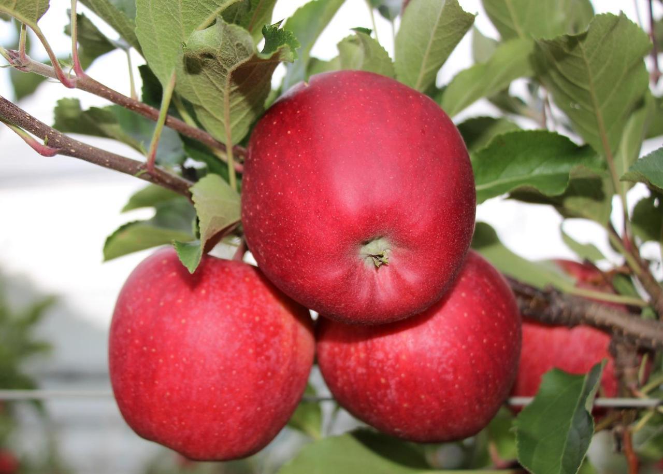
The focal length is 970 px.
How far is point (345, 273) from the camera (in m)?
0.29
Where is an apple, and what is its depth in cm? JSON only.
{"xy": [357, 198], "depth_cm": 27.7}
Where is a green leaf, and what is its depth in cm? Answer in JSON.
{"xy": [596, 76], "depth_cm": 36.0}
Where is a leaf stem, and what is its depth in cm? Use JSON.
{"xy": [160, 122], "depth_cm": 30.3}
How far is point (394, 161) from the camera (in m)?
0.28
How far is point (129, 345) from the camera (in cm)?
32.4
